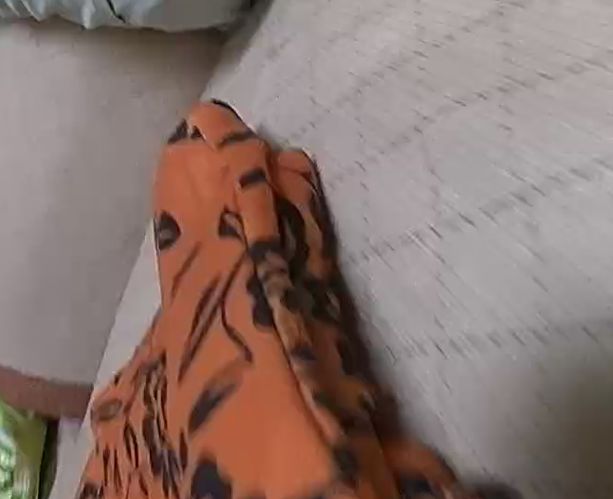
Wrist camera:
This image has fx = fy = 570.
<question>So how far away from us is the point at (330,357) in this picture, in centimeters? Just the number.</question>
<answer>14.0</answer>
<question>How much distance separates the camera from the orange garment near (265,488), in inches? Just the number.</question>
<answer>4.2</answer>
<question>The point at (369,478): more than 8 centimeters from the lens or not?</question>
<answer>Yes.</answer>
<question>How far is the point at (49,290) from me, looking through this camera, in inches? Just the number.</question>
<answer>21.7</answer>
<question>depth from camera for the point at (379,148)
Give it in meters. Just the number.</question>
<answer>0.187</answer>
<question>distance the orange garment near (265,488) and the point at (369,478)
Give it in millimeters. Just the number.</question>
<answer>22</answer>
